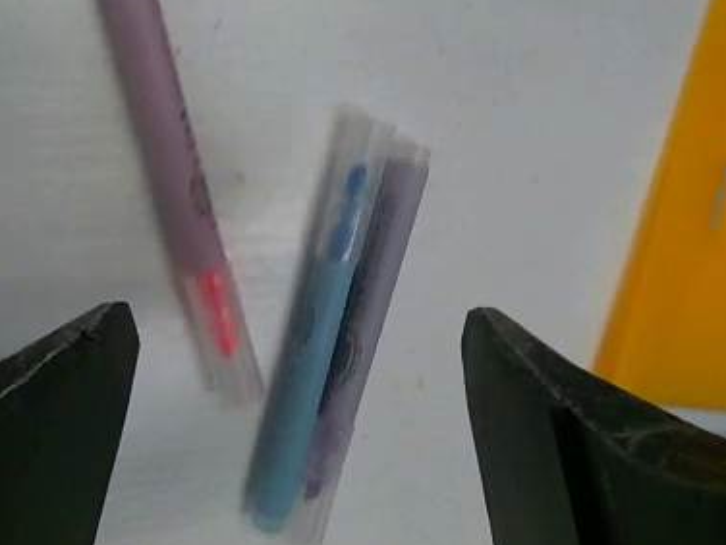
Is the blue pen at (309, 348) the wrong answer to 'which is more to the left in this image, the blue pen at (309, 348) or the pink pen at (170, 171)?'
yes
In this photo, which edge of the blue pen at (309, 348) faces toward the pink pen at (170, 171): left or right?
left
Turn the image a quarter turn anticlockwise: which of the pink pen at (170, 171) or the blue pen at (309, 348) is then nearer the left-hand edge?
the pink pen
